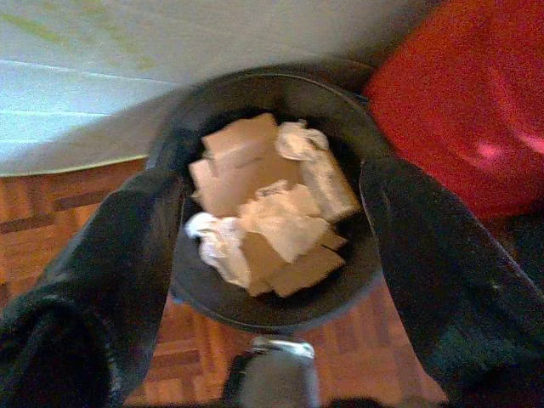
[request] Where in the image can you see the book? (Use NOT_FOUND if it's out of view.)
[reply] NOT_FOUND
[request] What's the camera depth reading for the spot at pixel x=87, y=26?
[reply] 0.243 m
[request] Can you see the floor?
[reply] Yes
